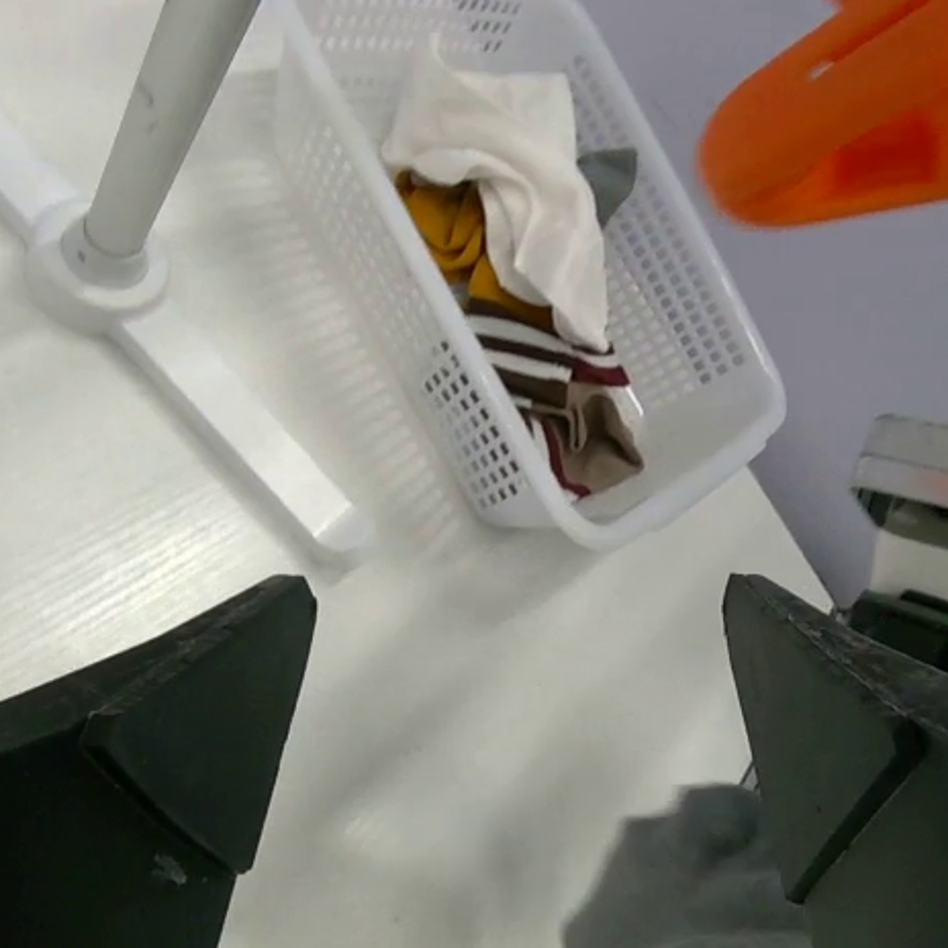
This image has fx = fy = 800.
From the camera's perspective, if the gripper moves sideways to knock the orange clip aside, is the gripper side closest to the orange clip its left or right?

Right

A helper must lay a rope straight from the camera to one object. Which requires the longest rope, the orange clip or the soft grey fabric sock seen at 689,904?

The soft grey fabric sock

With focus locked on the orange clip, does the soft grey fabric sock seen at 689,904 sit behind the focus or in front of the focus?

Behind the focus

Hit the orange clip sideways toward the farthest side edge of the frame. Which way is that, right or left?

Left

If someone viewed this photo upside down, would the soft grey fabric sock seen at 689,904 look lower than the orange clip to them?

No

